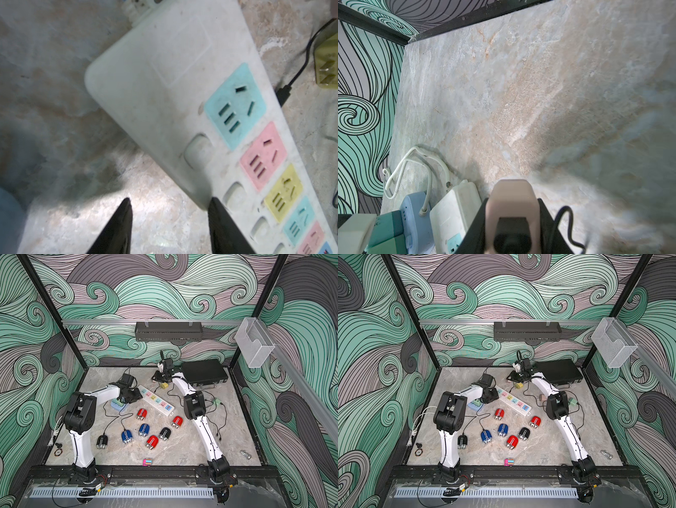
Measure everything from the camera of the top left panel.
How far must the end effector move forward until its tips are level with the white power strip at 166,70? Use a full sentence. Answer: The gripper's remaining advance to be level with the white power strip at 166,70 is 0.4 in.
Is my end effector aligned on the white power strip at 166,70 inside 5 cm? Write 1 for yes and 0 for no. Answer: 0
